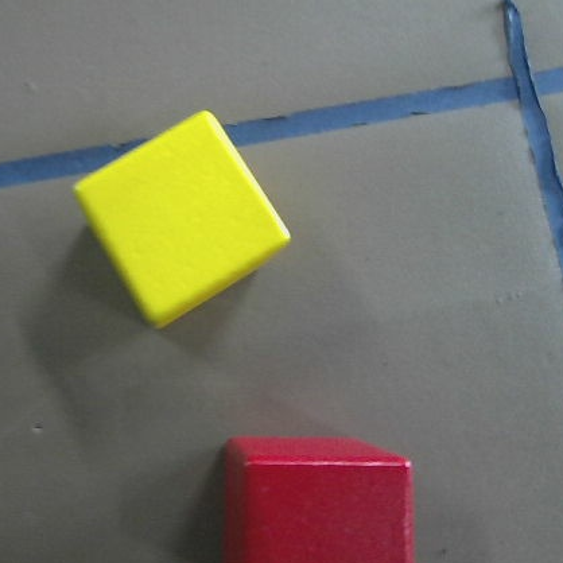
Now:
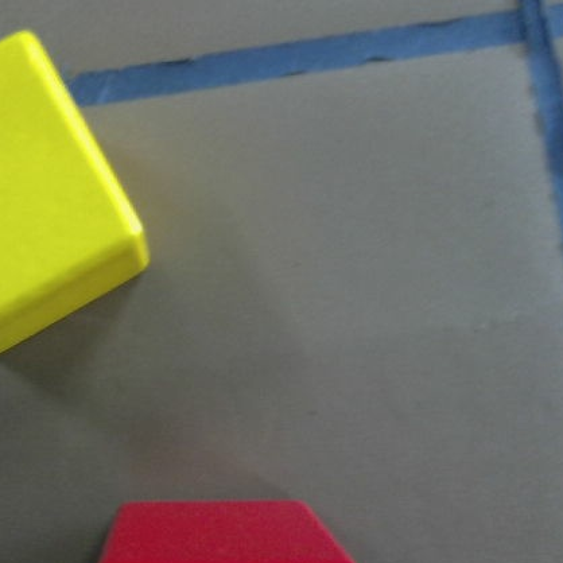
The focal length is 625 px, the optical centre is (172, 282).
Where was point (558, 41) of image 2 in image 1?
[542, 97]
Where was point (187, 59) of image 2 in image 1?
[283, 116]
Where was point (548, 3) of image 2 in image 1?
[533, 71]
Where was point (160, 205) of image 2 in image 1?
hidden
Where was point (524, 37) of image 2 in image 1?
[518, 95]
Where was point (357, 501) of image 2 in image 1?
[418, 426]
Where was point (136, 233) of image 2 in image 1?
[287, 238]
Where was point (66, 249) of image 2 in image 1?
[243, 248]
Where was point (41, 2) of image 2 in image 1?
[176, 76]
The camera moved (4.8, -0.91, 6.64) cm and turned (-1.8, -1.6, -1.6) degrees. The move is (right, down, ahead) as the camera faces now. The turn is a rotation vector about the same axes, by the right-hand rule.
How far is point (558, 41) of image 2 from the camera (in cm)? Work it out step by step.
Same point in image 1: (542, 97)
Lens distortion: small
Without the rotation = (542, 97) rotated by (1.8, 1.6, 1.6) degrees = (575, 83)
Shift in y = 83 − 41 = 42 px
Pixels from centre = 83 − 282 = -199 px
Depth = (focal length × move down − pixels from centre × move ahead) ÷ shift = (625 × (-0.91) − (-199) × 6.64) ÷ 42 = (-568.75 − (-1321.36)) ÷ 42 = 752.61 ÷ 42 = 17.9 cm
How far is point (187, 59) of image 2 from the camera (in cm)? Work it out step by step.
Same point in image 1: (283, 116)
Lens distortion: small
Without the rotation = (283, 116) rotated by (1.8, 1.6, 1.6) degrees = (307, 97)
Shift in x = 307 − 187 = 120 px
Pixels from centre = 307 − 172 = 135 px
Depth = (focal length × move right − pixels from centre × move ahead) ÷ shift = (625 × 4.8 − 135 × 6.64) ÷ 120 = (3000 − 896.4) ÷ 120 = 2103.6 ÷ 120 = 17.5 cm
